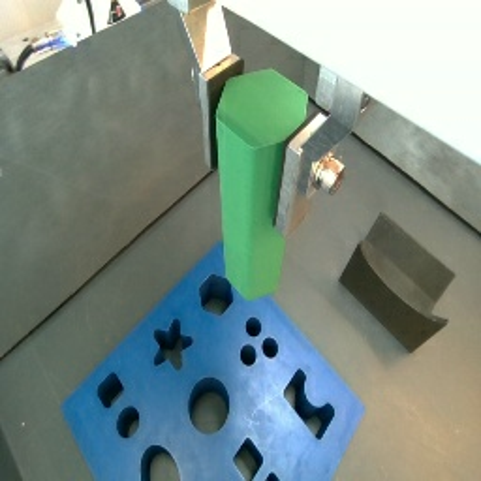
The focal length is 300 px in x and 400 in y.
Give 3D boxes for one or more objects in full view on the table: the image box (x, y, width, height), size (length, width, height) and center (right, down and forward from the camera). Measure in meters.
1. dark gray curved block: [340, 214, 115, 137]; [0.121, 0.111, 0.065]; [0.229, 0.036, 0.425] m

